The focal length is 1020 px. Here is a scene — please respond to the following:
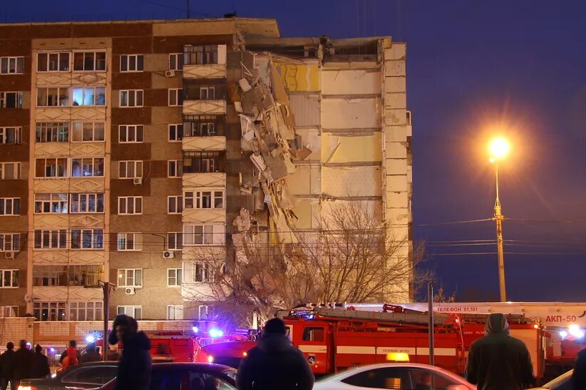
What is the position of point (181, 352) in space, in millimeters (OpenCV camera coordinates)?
(-3824, 5390, 34729)

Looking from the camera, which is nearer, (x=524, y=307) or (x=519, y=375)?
(x=519, y=375)

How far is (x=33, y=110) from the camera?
240 ft

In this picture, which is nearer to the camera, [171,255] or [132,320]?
[132,320]

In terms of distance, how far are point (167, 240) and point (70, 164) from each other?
917 cm

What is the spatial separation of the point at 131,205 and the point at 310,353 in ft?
147

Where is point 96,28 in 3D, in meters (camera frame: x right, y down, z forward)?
(-14.11, -11.94, 73.00)

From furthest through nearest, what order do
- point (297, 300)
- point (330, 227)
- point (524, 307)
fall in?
point (330, 227), point (297, 300), point (524, 307)

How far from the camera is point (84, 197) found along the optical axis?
238 ft

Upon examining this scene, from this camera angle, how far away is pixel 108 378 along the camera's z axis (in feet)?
69.3

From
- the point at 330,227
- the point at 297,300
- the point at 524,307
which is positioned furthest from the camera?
the point at 330,227

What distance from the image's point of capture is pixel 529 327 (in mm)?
31784

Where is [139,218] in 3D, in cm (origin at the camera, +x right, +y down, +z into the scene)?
(-1084, 167, 7187)

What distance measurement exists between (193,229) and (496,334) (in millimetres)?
60565

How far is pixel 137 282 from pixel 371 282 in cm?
2360

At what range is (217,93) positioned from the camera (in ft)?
233

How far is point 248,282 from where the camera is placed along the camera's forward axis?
55.8 m

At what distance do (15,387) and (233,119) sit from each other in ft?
154

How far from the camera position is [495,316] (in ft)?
32.7

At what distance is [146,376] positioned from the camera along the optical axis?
11.1 meters

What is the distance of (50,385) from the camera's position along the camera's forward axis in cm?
2106

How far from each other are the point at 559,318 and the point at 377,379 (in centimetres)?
2422

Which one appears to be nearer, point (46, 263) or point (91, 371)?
point (91, 371)
